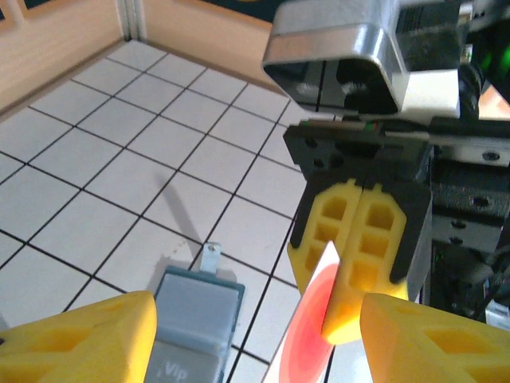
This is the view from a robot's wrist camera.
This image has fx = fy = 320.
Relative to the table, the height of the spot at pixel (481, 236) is 27.5 centimeters.
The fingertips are 29.6 centimeters off the table.
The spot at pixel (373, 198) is 29.5 centimeters above the table.
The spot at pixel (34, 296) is 0.0 centimeters above the table.
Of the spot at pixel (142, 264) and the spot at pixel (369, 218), the spot at pixel (369, 218) is higher.
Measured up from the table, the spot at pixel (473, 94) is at 30.8 centimeters.
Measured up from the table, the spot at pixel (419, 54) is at 34.8 centimeters.
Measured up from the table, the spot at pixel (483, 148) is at 31.6 centimeters.
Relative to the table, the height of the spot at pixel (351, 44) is 35.0 centimeters.
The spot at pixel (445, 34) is 35.6 centimeters above the table.
